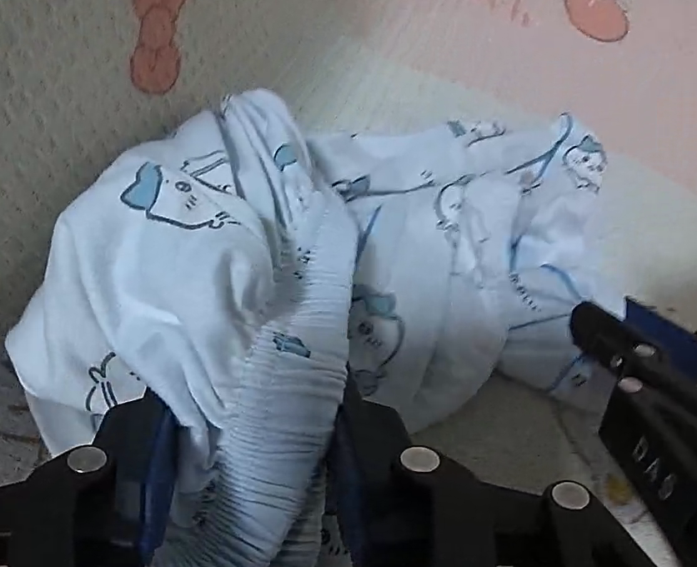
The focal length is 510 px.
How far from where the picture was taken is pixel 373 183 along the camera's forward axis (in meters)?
0.203

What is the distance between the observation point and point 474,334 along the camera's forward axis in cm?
17.9

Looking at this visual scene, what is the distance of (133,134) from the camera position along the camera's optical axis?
172mm

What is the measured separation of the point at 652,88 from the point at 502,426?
295mm

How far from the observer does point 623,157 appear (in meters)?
0.276

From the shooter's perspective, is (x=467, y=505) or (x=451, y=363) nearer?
(x=467, y=505)

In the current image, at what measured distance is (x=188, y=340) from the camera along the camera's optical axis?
98 millimetres

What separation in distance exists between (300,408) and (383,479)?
0.079 feet

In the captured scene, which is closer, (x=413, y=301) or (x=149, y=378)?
(x=149, y=378)

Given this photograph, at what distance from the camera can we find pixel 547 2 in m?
0.349

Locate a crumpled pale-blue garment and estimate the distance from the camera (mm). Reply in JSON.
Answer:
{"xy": [241, 258], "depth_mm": 106}

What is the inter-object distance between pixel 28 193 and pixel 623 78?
0.380 metres

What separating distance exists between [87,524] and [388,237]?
0.139 m

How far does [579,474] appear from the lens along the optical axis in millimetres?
172

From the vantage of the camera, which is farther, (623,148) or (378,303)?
(623,148)

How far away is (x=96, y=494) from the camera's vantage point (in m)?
0.070

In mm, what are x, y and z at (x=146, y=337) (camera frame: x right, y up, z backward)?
(-41, -12, -100)

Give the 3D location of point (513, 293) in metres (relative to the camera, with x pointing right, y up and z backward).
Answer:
(0.063, -0.005, -0.187)
